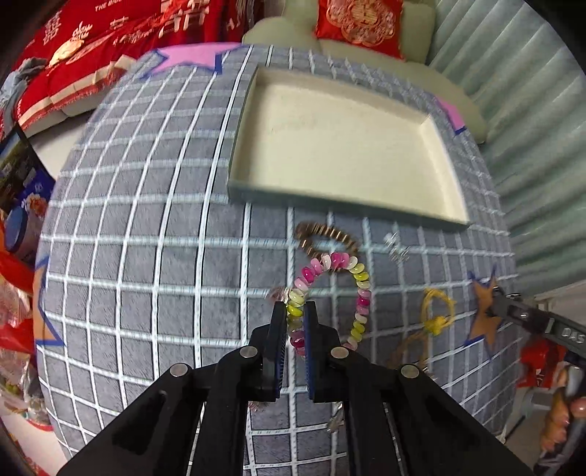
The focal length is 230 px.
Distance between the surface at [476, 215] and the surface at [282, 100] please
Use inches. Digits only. 13.9
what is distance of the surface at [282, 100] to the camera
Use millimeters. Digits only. 252
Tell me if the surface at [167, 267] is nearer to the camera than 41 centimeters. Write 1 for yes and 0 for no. 1
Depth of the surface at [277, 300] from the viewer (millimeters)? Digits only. 188
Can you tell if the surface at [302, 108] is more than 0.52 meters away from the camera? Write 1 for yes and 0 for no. 0
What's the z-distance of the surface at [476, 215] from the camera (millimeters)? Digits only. 287
